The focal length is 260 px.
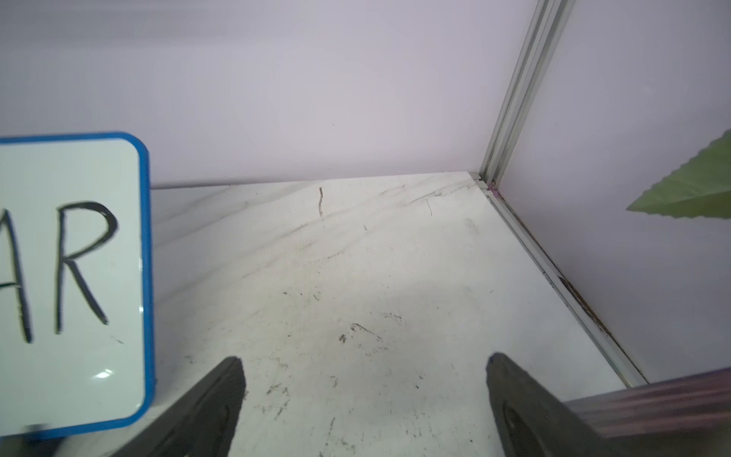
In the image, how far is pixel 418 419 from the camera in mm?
217

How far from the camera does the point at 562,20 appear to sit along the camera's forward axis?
0.33 m

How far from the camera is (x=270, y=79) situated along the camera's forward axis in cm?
38.8

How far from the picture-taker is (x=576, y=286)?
33.3 cm

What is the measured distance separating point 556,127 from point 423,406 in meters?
0.37

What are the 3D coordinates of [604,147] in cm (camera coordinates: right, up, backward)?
(28.3, 8.4, -29.7)

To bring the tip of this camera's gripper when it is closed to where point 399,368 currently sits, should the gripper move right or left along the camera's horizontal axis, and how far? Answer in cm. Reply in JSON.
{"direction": "right", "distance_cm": 3.7}

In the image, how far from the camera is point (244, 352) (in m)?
0.25

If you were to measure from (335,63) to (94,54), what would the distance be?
32.5cm

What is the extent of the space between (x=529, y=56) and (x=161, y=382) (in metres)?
0.58

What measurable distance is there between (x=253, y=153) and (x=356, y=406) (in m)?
0.40

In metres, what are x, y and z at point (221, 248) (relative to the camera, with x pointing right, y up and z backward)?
(-0.187, -0.029, -0.344)

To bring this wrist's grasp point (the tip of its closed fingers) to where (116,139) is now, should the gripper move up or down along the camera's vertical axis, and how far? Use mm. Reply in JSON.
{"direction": "up", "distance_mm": 117}

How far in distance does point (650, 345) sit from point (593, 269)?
0.272ft

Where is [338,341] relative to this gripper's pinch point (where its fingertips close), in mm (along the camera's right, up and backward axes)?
(-23, -61, -167)

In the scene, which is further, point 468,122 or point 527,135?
point 468,122

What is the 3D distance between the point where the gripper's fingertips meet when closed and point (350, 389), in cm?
16.4

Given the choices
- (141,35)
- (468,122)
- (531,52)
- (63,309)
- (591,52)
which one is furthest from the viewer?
(468,122)

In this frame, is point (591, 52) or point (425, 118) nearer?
point (591, 52)

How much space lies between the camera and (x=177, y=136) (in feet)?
1.37

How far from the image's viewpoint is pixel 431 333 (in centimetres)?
27.0

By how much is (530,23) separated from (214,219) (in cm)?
54.0

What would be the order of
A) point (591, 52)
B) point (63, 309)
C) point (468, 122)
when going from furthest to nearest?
point (468, 122)
point (591, 52)
point (63, 309)

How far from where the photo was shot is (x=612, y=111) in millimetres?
287

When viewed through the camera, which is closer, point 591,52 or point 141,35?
point 591,52

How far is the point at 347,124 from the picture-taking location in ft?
1.46

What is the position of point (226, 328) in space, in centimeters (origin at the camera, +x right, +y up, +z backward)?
(-13.9, -10.1, -26.5)
